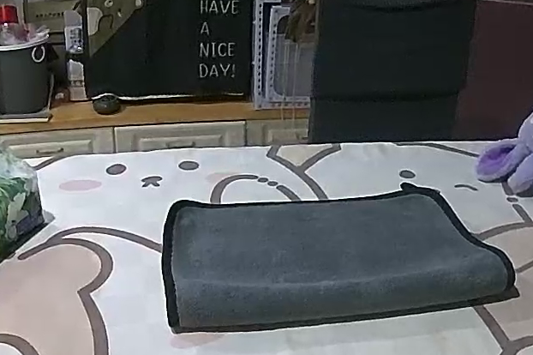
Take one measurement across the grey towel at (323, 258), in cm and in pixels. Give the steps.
Actual size ≈ 30.9 cm
Edge pixels: (162, 270), (493, 246)
Apparent size = √((493 - 162)² + (270 - 246)²) = 332 px
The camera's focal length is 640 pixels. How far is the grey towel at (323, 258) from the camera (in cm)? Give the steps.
Distance from the camera = focal length · actual size / apparent size = 640 · 30.9 / 332 = 59.6 cm
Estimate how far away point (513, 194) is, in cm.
76.7
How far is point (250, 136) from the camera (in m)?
2.369
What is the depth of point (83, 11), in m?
2.079
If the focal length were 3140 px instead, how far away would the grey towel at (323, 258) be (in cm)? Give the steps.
Distance from the camera = focal length · actual size / apparent size = 3140 · 30.9 / 332 = 292.2 cm
